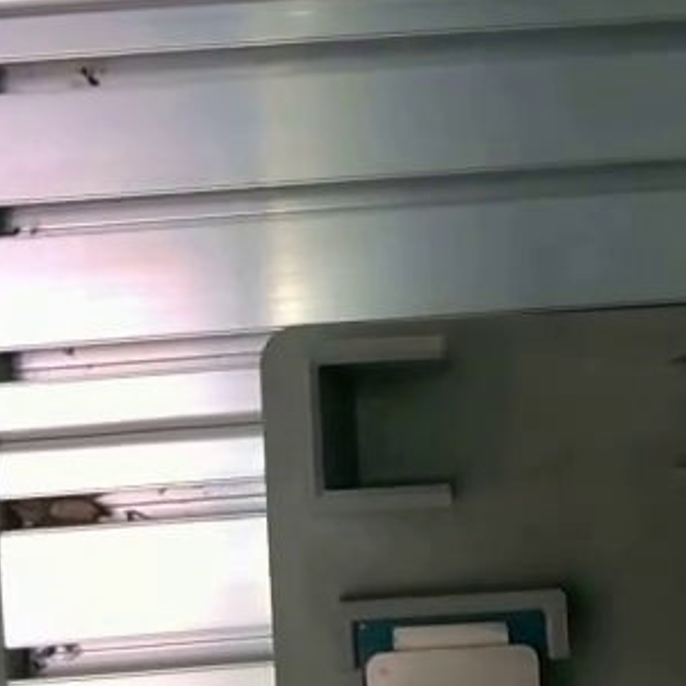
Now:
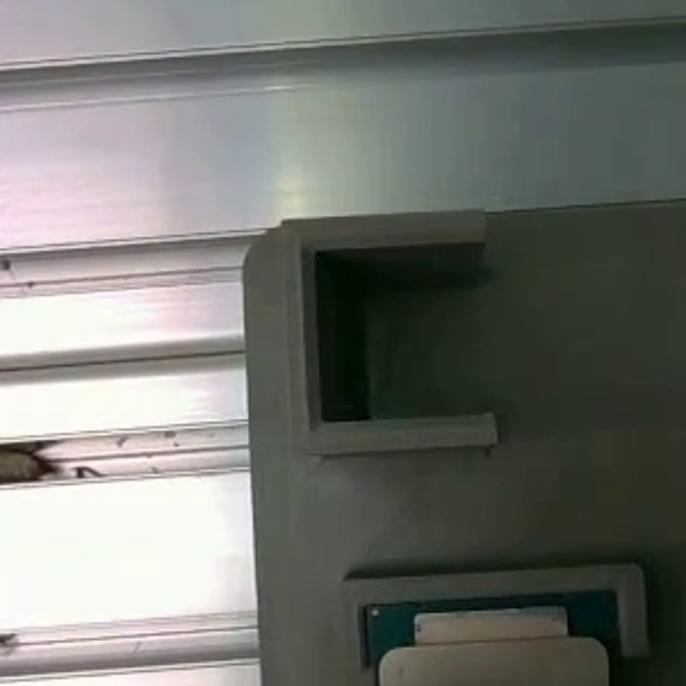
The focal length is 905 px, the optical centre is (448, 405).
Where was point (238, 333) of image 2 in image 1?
[254, 410]
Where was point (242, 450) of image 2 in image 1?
[258, 498]
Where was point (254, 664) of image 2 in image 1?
[268, 666]
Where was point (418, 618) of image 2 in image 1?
[395, 631]
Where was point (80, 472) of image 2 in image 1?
[130, 515]
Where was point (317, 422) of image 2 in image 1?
[321, 490]
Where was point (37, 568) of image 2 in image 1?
[98, 592]
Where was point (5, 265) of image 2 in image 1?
[70, 352]
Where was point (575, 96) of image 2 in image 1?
[517, 223]
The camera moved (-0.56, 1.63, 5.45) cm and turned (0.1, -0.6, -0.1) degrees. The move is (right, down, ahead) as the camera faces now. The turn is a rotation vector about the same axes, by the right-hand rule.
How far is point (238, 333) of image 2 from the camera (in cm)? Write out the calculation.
Match in image 1: (254, 410)
Lens distortion: small
Without the rotation = (254, 410) rotated by (-0.1, 0.6, 0.1) degrees = (264, 411)
Parallax in y = 411 − 333 = 78 px
Pixels from centre = 411 − 405 = 6 px
Depth = (focal length × move down − pixels from centre × move ahead) / parallax = (905 × 1.63 − 6 × 5.45) / 78 = (1475.15 − 32.7) / 78 = 1442.45 / 78 = 18.5 cm
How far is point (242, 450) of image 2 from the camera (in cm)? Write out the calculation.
Match in image 1: (258, 498)
Lens distortion: small
Without the rotation = (258, 498) rotated by (-0.1, 0.6, 0.1) degrees = (268, 499)
Parallax in y = 499 − 450 = 49 px
Pixels from centre = 499 − 405 = 94 px
Depth = (focal length × move down − pixels from centre × move ahead) / parallax = (905 × 1.63 − 94 × 5.45) / 49 = (1475.15 − 512.3) / 49 = 962.85 / 49 = 19.7 cm
